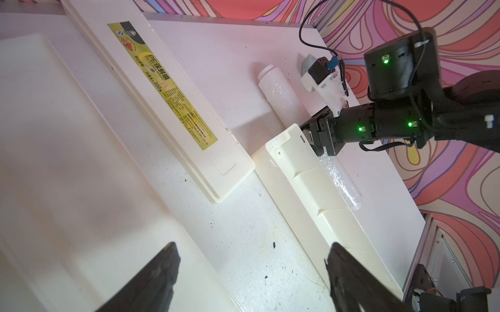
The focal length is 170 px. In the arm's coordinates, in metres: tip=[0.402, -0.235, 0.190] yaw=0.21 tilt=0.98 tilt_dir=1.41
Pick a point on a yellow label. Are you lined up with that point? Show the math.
Yellow label: pixel (134, 44)
Where the gripper would land if it went straight down: (190, 242)
Gap right in the image ≈ -0.118 m
Gap up in the image ≈ 0.245 m
Image right, in the arm's axes = (cos(yaw), sin(yaw)) = (cos(0.21), sin(0.21)) = (0.978, 0.208)
Image up, in the arm's axes = (-sin(yaw), cos(yaw)) = (-0.208, 0.978)
Move = gap right · image right + gap up · image up = -0.118 · (0.978, 0.208) + 0.245 · (-0.208, 0.978) = (-0.166, 0.215) m
New position = tip + move = (0.402, -0.235) + (-0.166, 0.215) = (0.236, -0.020) m
Distance to move = √((-0.166)² + 0.215²) = 0.272 m
Lined up (within 0.02 m)? 0.272 ≥ 0.02, so no
